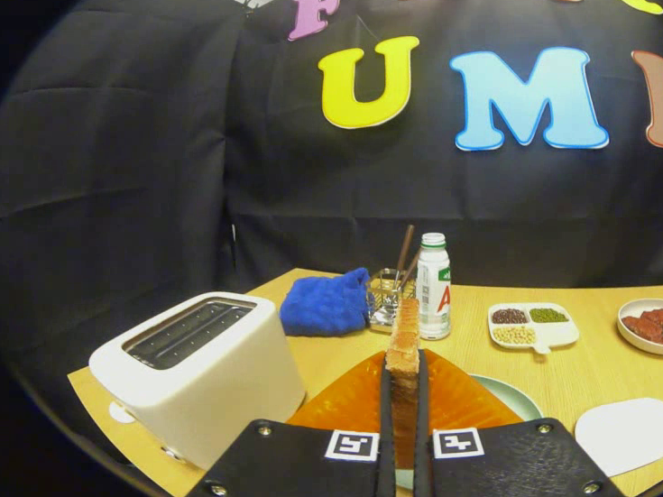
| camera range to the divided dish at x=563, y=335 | 36cm. |
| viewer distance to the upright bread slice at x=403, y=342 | 13cm. |
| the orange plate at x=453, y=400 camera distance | 9cm. |
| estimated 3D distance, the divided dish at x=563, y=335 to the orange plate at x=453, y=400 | 44cm. |
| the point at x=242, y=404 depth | 22cm. |
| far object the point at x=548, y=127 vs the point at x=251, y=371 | The point at x=548, y=127. |
